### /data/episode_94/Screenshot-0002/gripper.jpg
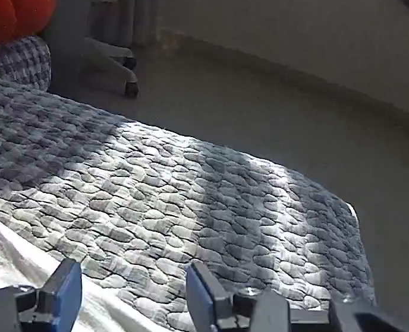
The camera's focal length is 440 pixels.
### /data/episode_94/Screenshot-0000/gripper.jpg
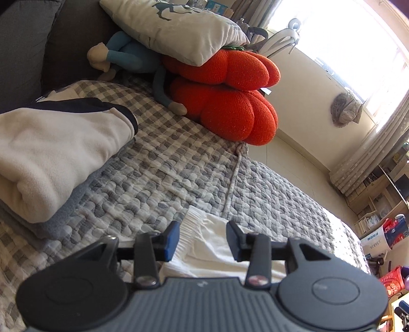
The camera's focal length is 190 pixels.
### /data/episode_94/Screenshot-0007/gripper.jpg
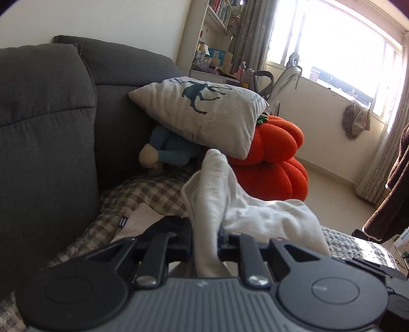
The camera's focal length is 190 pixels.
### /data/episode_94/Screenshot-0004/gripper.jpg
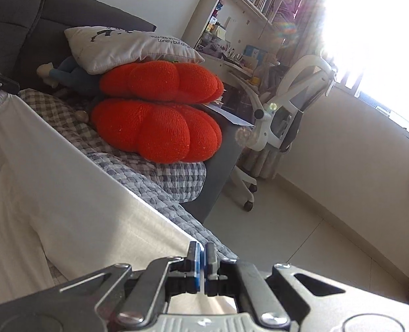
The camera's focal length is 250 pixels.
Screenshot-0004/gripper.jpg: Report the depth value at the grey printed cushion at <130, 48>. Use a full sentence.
The depth of the grey printed cushion at <130, 48> is 601 millimeters.
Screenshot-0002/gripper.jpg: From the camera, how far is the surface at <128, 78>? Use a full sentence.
The camera is separated from the surface at <128, 78> by 1676 millimeters.
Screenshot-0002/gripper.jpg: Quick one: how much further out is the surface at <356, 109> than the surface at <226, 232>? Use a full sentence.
Along the optical axis, the surface at <356, 109> is offset behind the surface at <226, 232> by 1878 millimeters.
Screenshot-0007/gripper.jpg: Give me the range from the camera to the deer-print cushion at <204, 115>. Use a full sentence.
The estimated depth of the deer-print cushion at <204, 115> from the camera is 498 millimeters.
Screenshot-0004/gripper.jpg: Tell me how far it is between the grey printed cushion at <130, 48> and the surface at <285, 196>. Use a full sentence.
The distance separating the grey printed cushion at <130, 48> and the surface at <285, 196> is roughly 1776 millimeters.
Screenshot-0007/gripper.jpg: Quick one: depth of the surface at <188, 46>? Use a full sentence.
In camera coordinates, the surface at <188, 46> has a depth of 1074 millimeters.
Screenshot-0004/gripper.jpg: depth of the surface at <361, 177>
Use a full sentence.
In camera coordinates, the surface at <361, 177> has a depth of 1766 millimeters.
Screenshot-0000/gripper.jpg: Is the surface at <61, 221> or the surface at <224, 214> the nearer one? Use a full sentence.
Between the surface at <61, 221> and the surface at <224, 214>, the one more in the foreground is the surface at <61, 221>.
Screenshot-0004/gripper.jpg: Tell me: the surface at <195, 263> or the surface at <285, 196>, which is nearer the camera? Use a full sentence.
Comparing how far the surface at <195, 263> and the surface at <285, 196> are from the camera, the nearer is the surface at <195, 263>.
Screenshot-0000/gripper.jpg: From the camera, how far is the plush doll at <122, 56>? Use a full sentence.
From the lens, the plush doll at <122, 56> is about 370 millimeters away.
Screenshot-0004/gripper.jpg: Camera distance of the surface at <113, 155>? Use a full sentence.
The distance between the lens and the surface at <113, 155> is 551 millimeters.
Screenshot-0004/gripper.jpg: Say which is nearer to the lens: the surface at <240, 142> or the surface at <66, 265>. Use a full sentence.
Of the surface at <240, 142> and the surface at <66, 265>, the camera is closer to the surface at <66, 265>.
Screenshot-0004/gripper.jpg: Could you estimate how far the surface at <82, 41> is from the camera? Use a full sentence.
The depth of the surface at <82, 41> is 643 millimeters.
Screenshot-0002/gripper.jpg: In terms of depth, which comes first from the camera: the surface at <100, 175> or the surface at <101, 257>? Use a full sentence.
Between the surface at <100, 175> and the surface at <101, 257>, the one that comes first in depth is the surface at <101, 257>.
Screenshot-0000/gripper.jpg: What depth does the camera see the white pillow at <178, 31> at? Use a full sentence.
The distance from the camera to the white pillow at <178, 31> is 345 millimeters.
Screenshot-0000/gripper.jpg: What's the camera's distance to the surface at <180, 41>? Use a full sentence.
The surface at <180, 41> sits 351 millimeters from the camera.
